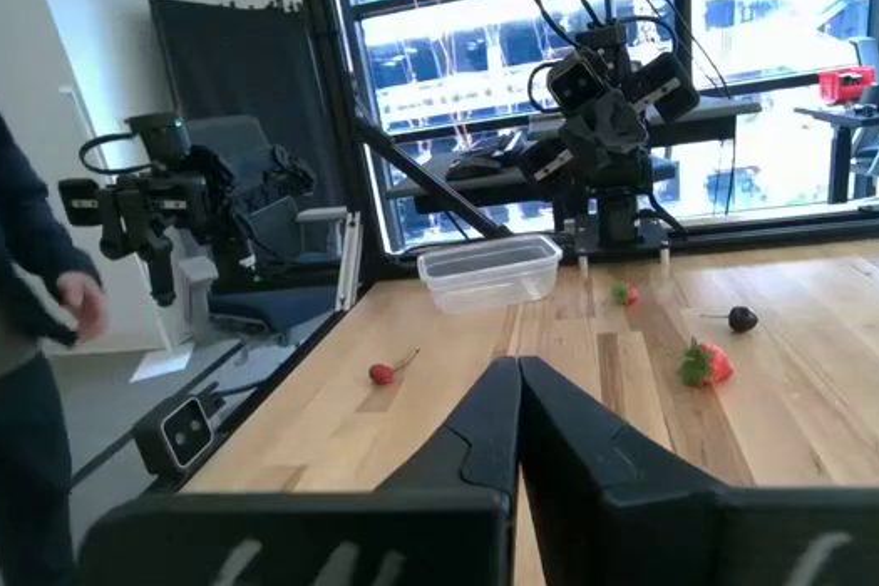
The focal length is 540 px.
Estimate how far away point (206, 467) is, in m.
0.43
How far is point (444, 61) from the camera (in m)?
3.10
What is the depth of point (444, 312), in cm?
65.4
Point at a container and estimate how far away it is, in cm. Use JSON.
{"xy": [491, 272], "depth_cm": 63.3}
